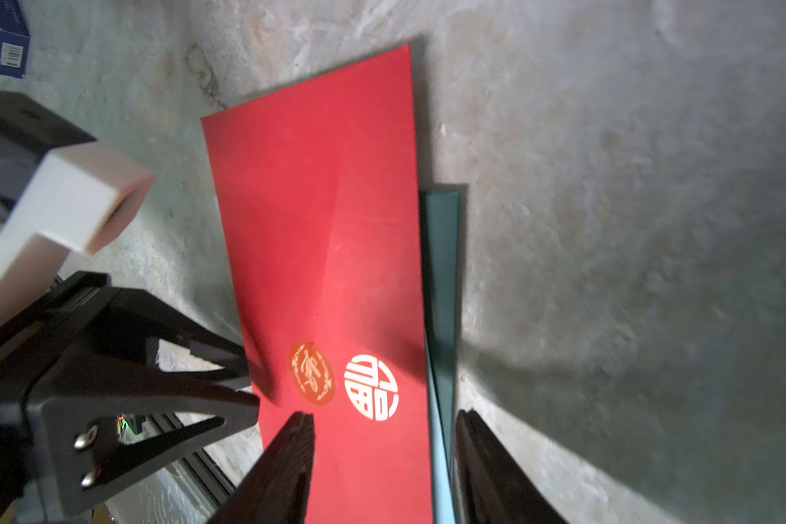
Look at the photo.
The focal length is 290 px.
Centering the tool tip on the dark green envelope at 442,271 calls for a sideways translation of 2.1 centimeters right.
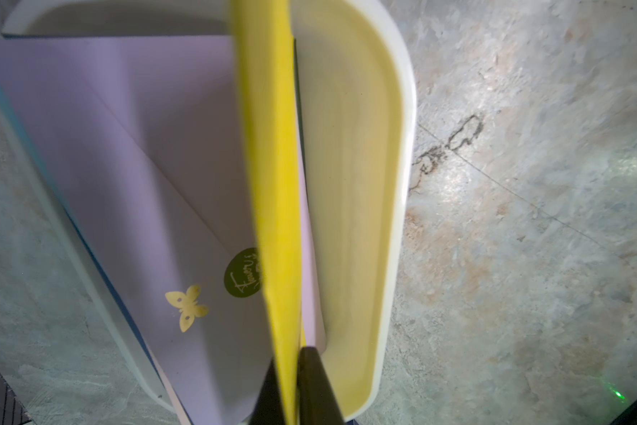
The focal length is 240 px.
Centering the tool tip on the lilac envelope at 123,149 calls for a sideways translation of 6.2 centimeters left.
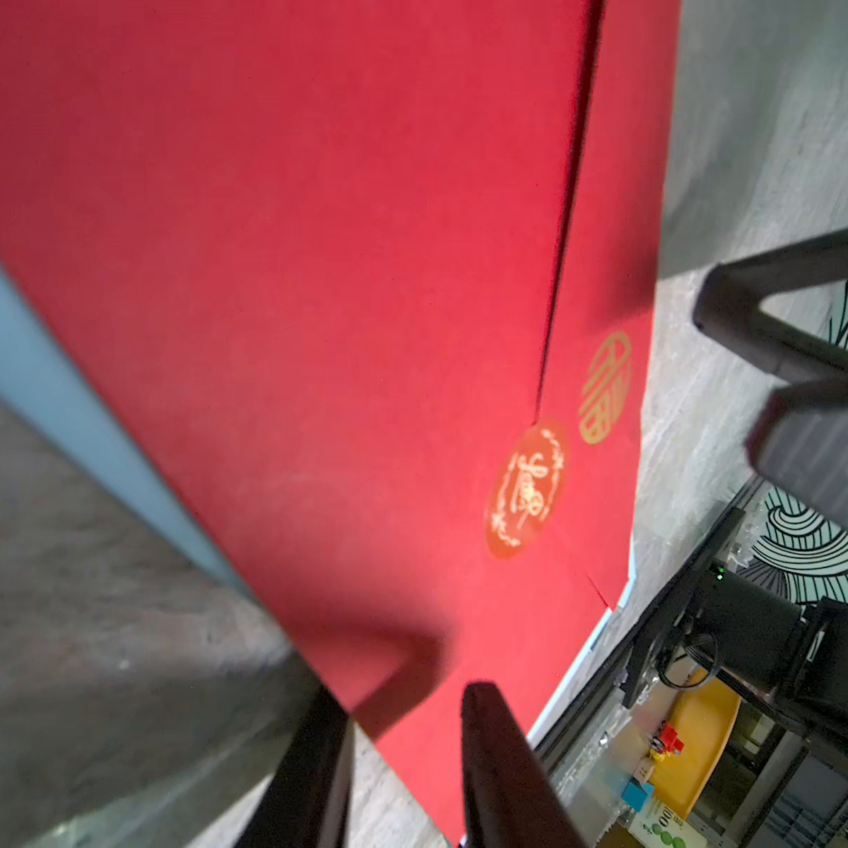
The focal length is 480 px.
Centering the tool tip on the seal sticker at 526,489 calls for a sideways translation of 3.0 centimeters right.
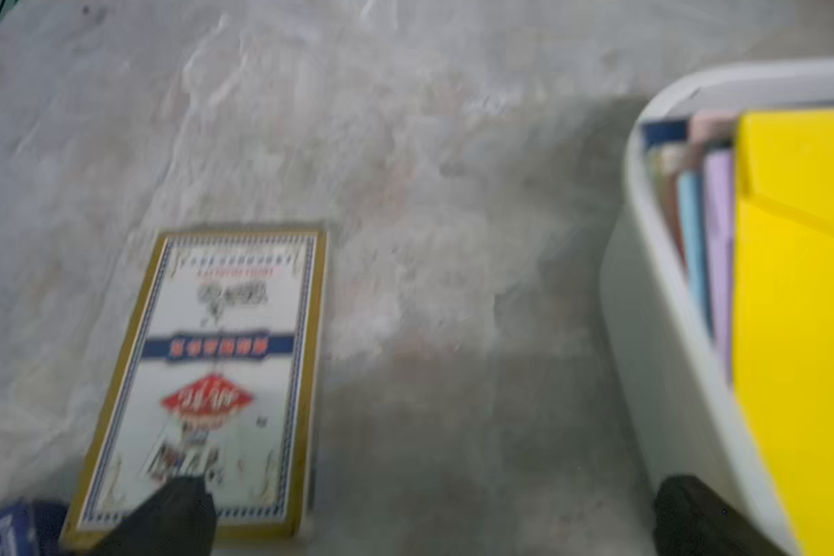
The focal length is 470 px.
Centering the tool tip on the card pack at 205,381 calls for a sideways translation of 7.3 centimeters left.
